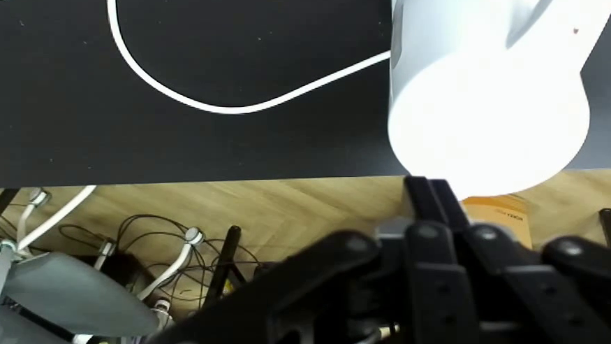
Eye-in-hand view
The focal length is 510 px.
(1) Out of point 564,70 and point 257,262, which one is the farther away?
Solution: Point 257,262.
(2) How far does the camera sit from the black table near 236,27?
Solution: 51.2 centimetres.
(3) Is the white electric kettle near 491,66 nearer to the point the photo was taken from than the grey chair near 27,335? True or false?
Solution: True.
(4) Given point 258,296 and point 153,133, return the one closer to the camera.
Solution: Point 258,296.
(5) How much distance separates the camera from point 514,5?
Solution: 30.1 centimetres.
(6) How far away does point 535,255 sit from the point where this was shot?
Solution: 12.0 centimetres.
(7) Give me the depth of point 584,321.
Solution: 8.7 centimetres.
